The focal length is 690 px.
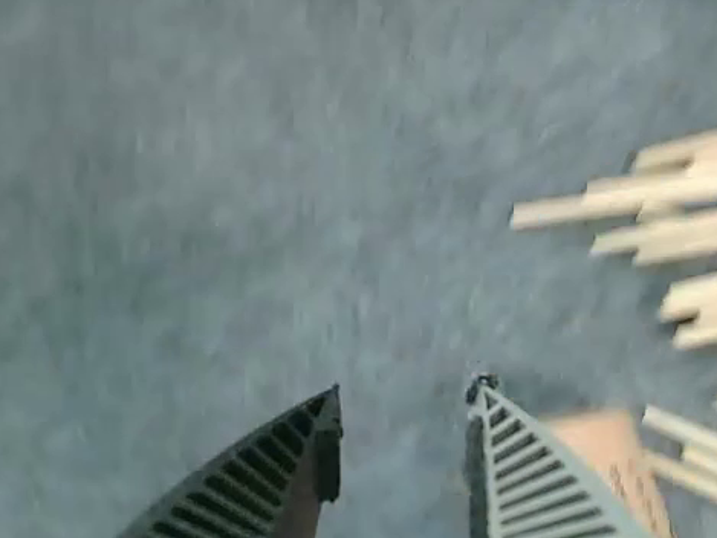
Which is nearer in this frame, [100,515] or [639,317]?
[639,317]

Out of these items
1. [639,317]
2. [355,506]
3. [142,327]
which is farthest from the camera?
[142,327]

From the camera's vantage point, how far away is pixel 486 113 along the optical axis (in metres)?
0.29

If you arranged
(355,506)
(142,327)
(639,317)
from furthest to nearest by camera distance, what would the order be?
(142,327), (355,506), (639,317)

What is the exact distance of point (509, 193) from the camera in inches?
11.16

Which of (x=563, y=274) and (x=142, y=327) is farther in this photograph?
(x=142, y=327)

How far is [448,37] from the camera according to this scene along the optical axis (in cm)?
29.5

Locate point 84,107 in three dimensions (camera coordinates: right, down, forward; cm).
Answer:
(-13.9, -8.2, 35.7)

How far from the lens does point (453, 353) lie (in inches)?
11.32

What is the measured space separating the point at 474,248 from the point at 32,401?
0.24 meters

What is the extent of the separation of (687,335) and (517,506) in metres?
0.19

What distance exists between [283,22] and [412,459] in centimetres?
20.4

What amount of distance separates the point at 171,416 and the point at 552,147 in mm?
215

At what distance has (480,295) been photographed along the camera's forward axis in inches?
11.22

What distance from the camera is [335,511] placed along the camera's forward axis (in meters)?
0.30

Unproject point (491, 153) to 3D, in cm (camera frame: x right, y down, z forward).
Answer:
(5.5, -4.8, 28.7)

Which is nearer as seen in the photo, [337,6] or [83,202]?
[337,6]

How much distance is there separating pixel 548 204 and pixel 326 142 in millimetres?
101

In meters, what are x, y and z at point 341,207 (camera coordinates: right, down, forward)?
(-0.007, -0.027, 0.308)

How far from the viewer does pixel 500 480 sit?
0.10 metres

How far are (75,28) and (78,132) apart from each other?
5.3 cm

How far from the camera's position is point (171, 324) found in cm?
33.6

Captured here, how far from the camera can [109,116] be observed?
13.85 inches
